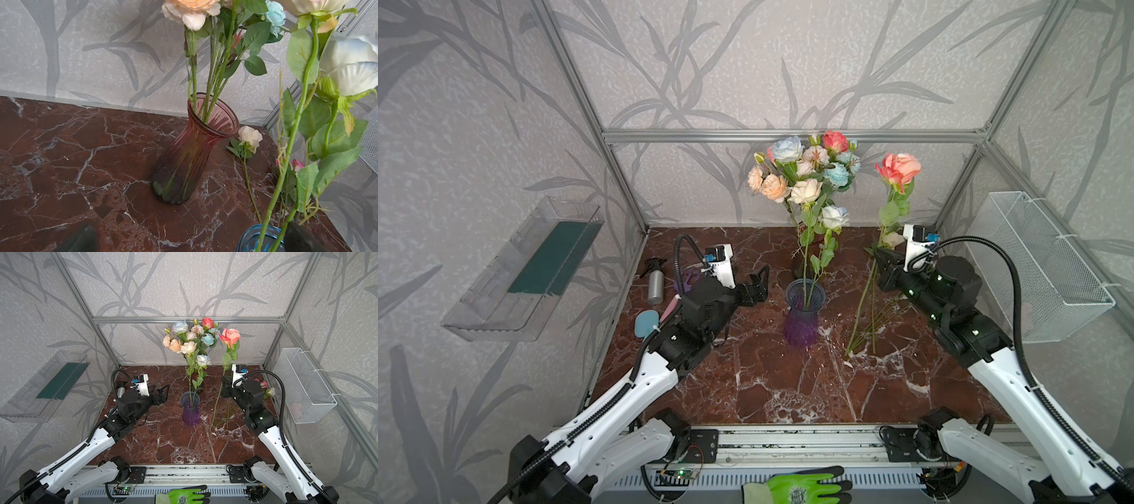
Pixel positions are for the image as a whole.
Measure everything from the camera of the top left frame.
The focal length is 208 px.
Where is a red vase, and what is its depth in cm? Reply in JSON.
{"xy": [202, 153], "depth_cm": 37.6}
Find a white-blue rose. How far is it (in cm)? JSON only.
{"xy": [353, 66], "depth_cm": 19.4}
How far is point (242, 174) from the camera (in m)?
0.614
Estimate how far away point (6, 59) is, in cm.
45.1
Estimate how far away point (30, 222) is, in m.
0.322
